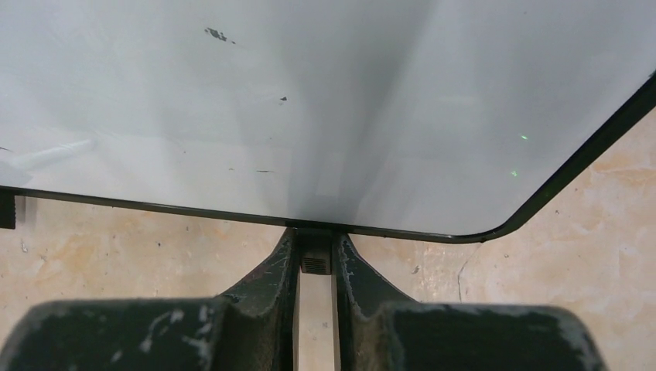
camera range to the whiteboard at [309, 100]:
3 inches
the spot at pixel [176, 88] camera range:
3 inches
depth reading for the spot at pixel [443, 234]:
6 inches
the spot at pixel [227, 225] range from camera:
6 inches
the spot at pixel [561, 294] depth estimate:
6 inches
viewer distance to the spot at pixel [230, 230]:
6 inches
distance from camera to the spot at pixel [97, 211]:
7 inches
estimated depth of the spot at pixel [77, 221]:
7 inches
